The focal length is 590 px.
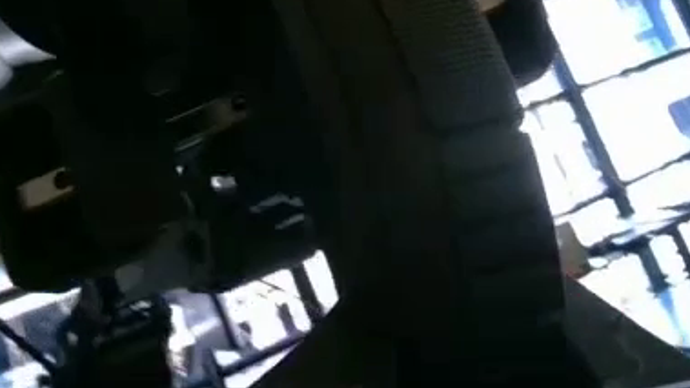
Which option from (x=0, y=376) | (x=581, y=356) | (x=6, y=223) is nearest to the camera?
(x=581, y=356)

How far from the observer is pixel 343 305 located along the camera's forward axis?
2.99 inches

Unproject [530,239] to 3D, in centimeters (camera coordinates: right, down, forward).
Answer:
(2.2, 0.5, 6.7)

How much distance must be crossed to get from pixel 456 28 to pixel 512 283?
0.03 m

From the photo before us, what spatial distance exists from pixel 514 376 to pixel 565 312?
0.035ft

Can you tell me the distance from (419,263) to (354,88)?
0.02 m

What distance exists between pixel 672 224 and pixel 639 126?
1.30 meters

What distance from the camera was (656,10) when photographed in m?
3.99

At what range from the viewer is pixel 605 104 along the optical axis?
12.914ft

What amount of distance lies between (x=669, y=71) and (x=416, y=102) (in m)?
4.61

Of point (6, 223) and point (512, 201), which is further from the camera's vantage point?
point (6, 223)

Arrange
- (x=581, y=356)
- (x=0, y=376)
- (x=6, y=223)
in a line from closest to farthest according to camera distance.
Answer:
(x=581, y=356)
(x=6, y=223)
(x=0, y=376)

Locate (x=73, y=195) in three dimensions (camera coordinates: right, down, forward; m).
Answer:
(-0.085, 0.000, 0.196)

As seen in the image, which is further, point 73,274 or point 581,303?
point 73,274

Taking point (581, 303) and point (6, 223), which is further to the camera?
point (6, 223)

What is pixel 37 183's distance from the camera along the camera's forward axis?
0.637ft

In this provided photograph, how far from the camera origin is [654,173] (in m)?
3.90

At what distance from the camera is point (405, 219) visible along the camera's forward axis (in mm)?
69

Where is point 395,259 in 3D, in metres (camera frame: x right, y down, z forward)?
(0.006, 0.008, 0.070)

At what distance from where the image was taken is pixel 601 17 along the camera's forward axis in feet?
13.03

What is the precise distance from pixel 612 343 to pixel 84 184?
0.17 m

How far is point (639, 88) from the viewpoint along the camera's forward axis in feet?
12.98

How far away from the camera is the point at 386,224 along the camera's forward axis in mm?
71
